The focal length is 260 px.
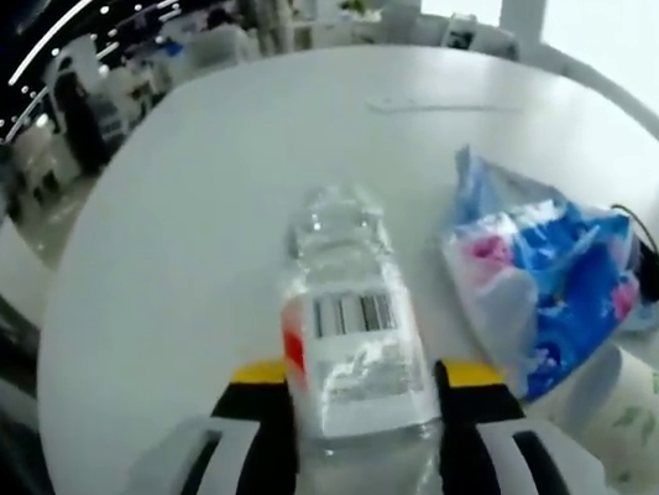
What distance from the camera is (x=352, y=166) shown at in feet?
0.727

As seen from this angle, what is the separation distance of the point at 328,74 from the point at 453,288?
473 mm

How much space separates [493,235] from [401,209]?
0.239 feet

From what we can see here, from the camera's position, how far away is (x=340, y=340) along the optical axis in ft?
0.245

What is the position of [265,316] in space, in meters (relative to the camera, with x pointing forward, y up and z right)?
(0.143, -0.038, -0.037)

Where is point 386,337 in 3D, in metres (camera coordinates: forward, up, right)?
(0.074, -0.027, 0.017)

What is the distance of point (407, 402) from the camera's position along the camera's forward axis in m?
0.063

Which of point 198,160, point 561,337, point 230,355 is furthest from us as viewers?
point 198,160

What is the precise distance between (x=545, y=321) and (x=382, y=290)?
0.292ft

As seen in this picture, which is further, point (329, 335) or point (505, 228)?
point (505, 228)

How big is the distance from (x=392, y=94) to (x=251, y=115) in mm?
209

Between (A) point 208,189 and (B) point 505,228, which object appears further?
(A) point 208,189

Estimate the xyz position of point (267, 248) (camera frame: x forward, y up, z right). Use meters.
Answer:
(0.173, 0.000, -0.042)

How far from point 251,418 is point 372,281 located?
0.062 metres

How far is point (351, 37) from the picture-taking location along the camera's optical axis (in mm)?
2161

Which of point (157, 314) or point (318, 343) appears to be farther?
point (157, 314)

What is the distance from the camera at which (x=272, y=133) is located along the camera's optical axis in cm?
28.1

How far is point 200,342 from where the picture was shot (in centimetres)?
13.5

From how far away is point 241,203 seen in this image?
0.674 feet

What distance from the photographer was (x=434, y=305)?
13.5 centimetres

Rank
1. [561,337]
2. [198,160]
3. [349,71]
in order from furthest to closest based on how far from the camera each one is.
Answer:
[349,71], [198,160], [561,337]

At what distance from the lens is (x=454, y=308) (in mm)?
132

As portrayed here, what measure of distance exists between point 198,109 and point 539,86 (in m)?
0.904
